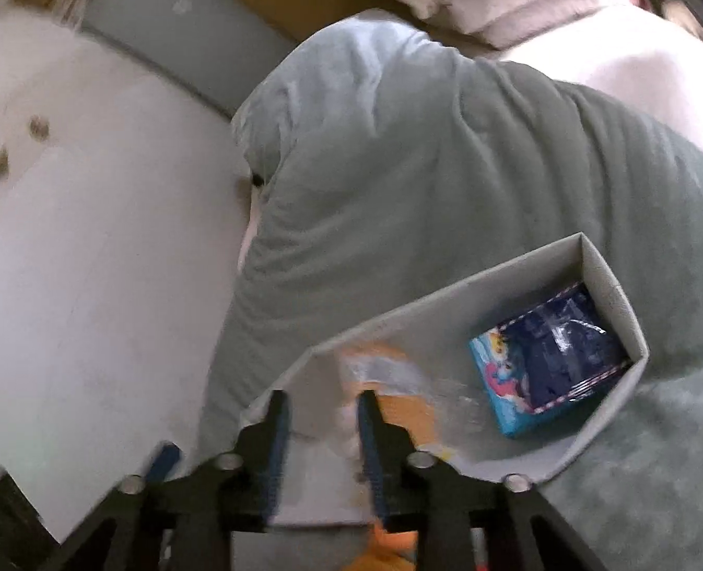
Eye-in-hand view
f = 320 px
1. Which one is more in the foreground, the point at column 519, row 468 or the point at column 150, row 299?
It looks like the point at column 519, row 468 is nearer.
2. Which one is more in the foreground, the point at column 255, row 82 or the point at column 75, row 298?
It looks like the point at column 75, row 298 is nearer.
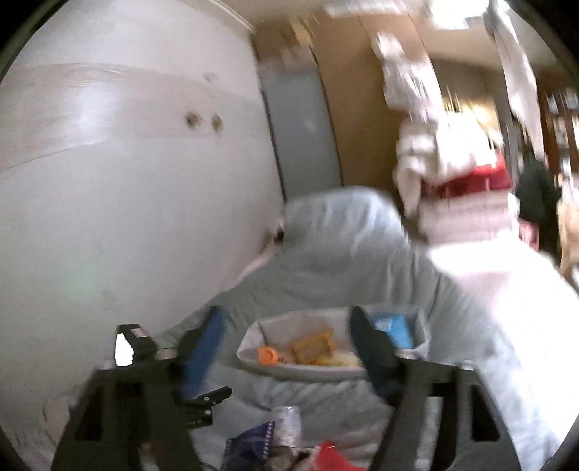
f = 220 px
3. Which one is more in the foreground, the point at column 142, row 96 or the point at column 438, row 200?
It looks like the point at column 142, row 96 is nearer.
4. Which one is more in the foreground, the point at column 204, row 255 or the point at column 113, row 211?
It looks like the point at column 113, row 211 is nearer.
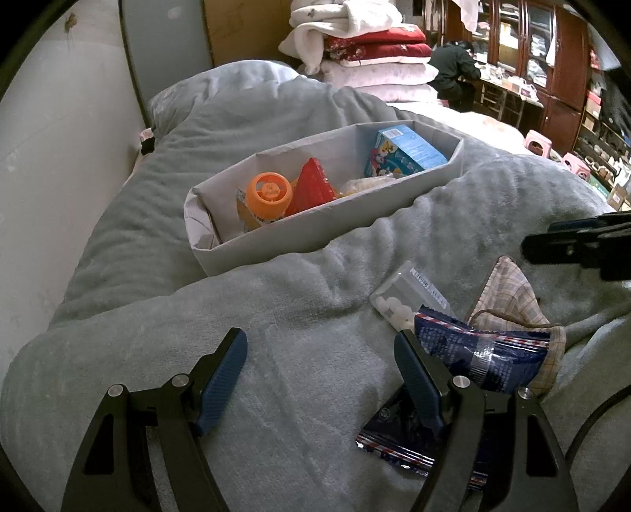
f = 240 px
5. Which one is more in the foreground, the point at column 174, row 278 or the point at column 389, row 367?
It looks like the point at column 389, row 367 is nearer.
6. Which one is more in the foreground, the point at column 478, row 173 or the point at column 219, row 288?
It looks like the point at column 219, row 288 is nearer.
